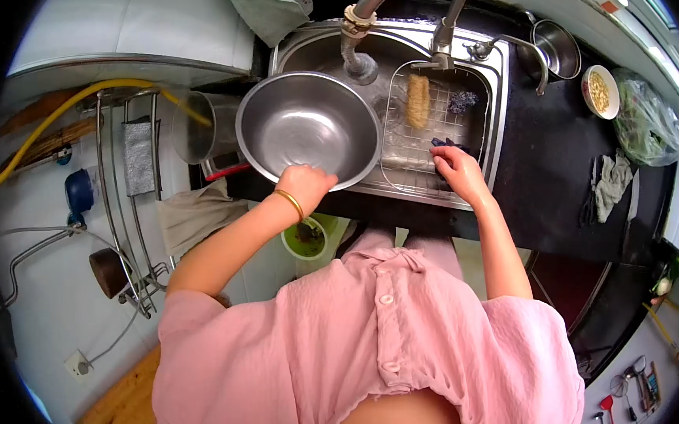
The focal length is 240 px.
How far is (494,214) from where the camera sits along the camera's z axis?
34.1 centimetres

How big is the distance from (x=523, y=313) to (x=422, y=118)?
50.0 cm

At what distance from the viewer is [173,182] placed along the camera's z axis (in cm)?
59.9

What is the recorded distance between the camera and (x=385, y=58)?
615 mm

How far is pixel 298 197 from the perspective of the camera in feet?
1.221

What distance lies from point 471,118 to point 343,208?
475 millimetres

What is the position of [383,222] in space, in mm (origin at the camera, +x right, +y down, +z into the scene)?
(135, 34, 742)

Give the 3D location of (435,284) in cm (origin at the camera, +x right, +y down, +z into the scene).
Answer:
(11.6, 9.0, 27.1)

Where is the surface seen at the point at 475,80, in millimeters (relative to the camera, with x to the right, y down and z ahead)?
(350, -344, 493)

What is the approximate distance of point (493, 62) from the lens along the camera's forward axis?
37.7cm

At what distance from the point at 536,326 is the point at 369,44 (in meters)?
0.774

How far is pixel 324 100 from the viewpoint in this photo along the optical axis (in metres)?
0.519

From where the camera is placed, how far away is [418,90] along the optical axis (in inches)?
19.92

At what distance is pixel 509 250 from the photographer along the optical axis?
315mm

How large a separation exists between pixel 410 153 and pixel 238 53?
0.540m

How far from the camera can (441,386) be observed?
13.6 cm
